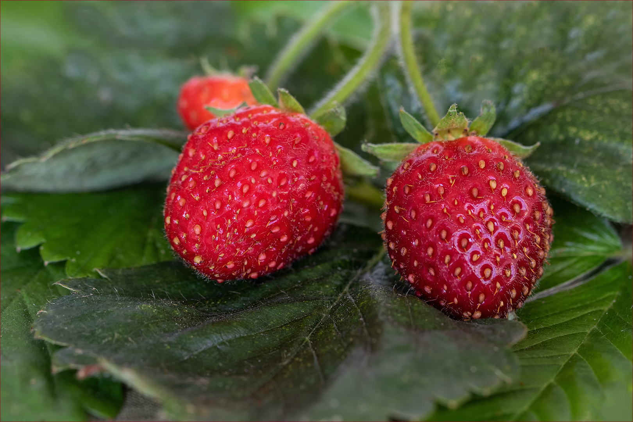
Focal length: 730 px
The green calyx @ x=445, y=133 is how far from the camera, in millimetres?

approx. 103 mm

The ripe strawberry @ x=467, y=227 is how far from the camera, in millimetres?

approx. 93 mm

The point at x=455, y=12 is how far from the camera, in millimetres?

approx. 139 mm

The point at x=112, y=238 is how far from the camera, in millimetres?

approx. 122 mm

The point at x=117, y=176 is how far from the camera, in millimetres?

approx. 135 mm

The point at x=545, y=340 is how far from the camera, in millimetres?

approx. 94 mm

